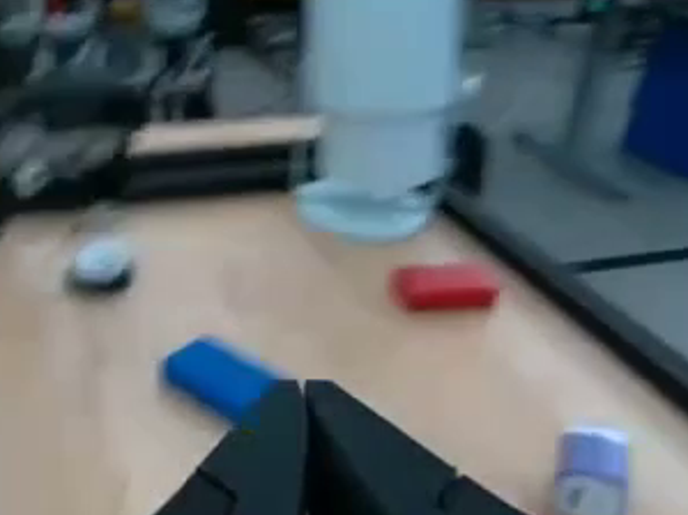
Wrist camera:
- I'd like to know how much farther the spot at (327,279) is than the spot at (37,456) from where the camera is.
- About 0.18 meters
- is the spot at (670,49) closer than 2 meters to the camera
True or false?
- False
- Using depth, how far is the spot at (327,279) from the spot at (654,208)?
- About 2.57 meters
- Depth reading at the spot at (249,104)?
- About 3.02 meters
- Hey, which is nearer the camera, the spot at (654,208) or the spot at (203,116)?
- The spot at (203,116)
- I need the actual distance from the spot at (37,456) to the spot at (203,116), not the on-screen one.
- About 2.01 meters
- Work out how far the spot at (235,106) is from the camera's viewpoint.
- About 2.97 meters
